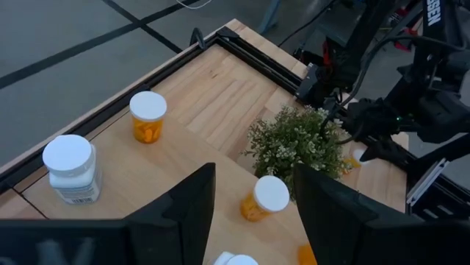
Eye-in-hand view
**Question:** To drag the white bottle @ (69,154) away from the centre of the photo, which way should it be pulled, left or right?
**Answer:** left

**Question:** Is the white bottle @ (69,154) closer to the image's left edge than to its right edge?
**Answer:** yes

